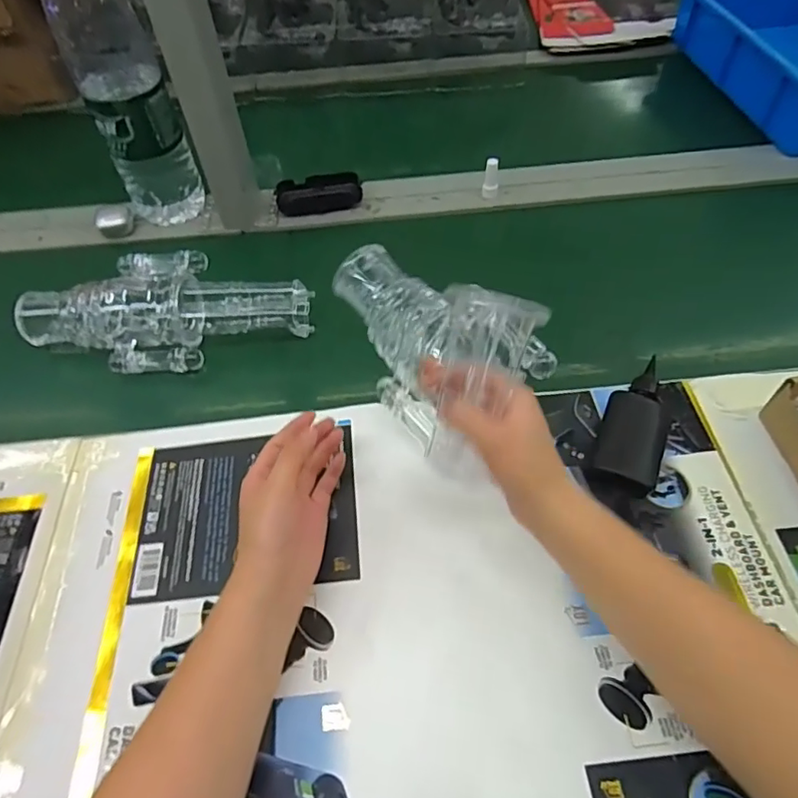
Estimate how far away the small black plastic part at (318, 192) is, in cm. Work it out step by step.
Endpoints: (275, 200), (362, 188)
Physical span ≈ 11.5 cm
Apparent span = sqrt((362 - 275)^2 + (200 - 188)^2) = 88 px
Focal length ≈ 560 px
Distance from the camera = focal length * physical span / apparent span = 560 * 11.5 / 88 = 73.2 cm
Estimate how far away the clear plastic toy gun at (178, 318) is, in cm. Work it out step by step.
Endpoints: (13, 316), (309, 306)
Physical span ≈ 30.8 cm
Apparent span = sqrt((309 - 13)^2 + (316 - 306)^2) = 296 px
Distance from the camera = focal length * physical span / apparent span = 560 * 30.8 / 296 = 58.3 cm
